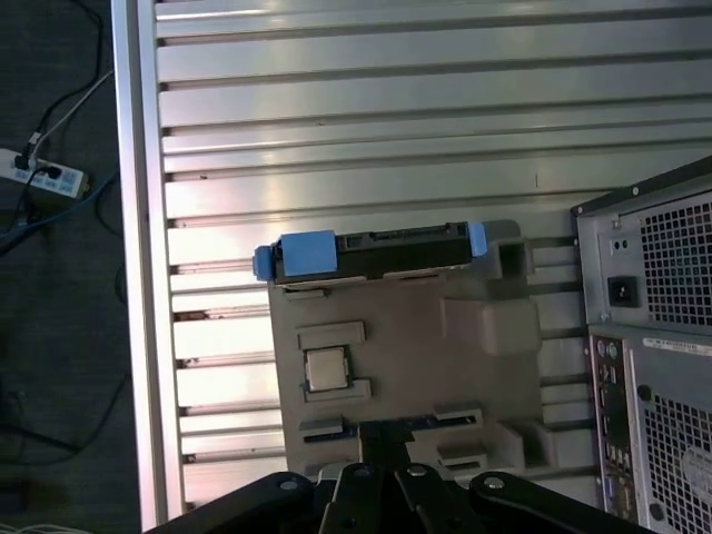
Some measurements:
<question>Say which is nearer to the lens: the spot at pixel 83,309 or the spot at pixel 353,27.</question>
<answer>spot at pixel 353,27</answer>
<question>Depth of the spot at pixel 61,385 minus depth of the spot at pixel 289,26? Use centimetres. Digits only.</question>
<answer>79.0</answer>
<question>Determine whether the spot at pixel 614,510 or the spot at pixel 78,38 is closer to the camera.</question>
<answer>spot at pixel 614,510</answer>
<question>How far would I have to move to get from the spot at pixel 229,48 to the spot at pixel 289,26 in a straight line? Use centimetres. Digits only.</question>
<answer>5.6</answer>
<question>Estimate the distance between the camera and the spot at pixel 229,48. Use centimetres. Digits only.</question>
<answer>38.1</answer>
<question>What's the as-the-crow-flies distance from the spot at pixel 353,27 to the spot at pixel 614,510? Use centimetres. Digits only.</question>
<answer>45.8</answer>
